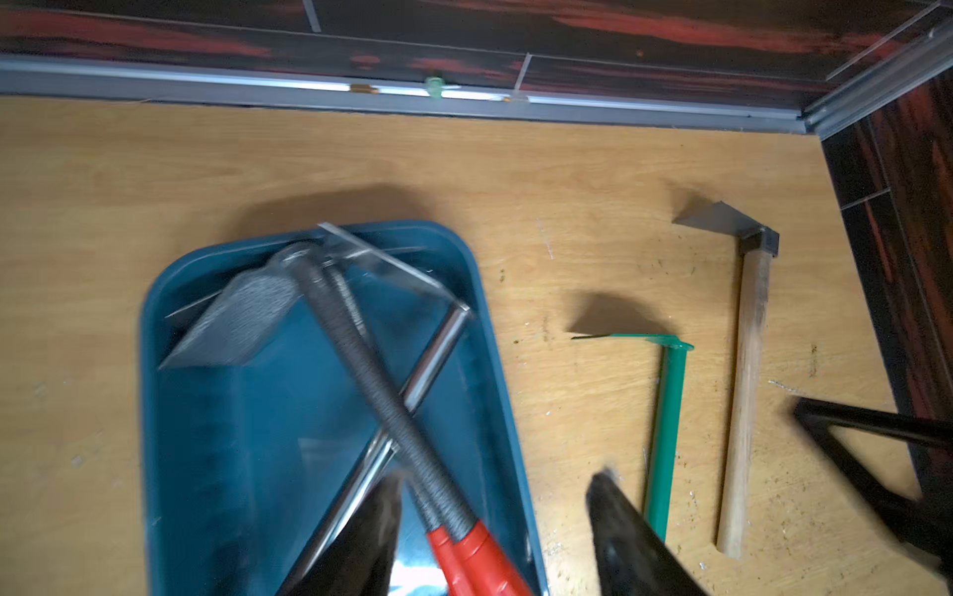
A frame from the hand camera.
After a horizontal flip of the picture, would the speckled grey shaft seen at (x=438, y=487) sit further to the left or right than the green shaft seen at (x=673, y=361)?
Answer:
Right
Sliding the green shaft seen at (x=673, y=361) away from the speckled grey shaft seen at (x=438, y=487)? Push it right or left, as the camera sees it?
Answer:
Right
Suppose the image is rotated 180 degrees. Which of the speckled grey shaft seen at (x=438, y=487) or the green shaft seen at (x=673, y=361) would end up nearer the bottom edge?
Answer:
The green shaft
